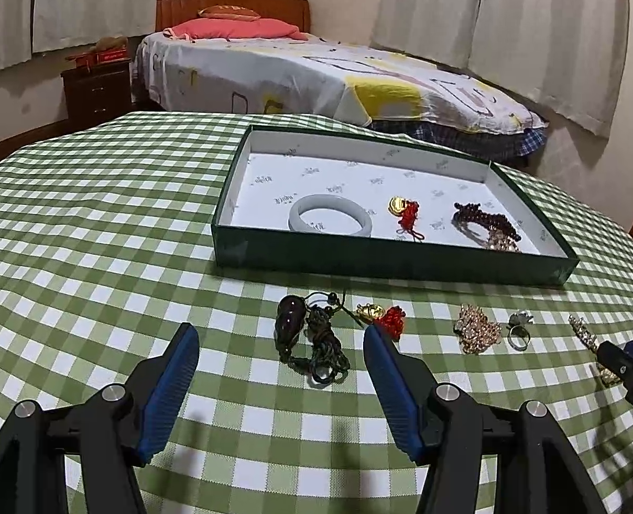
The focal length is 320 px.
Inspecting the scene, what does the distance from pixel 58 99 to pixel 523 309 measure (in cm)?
254.8

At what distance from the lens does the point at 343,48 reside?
1.576 meters

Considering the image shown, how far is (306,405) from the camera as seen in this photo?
0.147m

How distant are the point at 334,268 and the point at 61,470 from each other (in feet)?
0.621

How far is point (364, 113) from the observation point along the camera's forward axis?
0.553m

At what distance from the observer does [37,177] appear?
27.2 centimetres

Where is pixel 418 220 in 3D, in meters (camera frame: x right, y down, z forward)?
(0.097, -0.034, 0.293)

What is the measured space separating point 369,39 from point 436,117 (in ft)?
5.838

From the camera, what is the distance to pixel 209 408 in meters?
0.136

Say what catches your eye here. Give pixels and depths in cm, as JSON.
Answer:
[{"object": "checked tablecloth", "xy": [72, 235], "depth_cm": 20.8}]

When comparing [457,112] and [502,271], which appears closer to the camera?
[502,271]

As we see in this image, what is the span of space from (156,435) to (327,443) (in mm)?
92

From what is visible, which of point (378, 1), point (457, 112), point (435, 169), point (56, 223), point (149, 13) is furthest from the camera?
point (378, 1)

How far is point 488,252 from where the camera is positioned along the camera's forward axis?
0.213 metres

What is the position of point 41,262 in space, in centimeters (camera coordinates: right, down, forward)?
(-20.7, 0.6, 17.9)

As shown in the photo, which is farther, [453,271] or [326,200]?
[326,200]

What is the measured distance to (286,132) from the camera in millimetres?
348

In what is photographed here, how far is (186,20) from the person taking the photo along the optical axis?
170.3cm
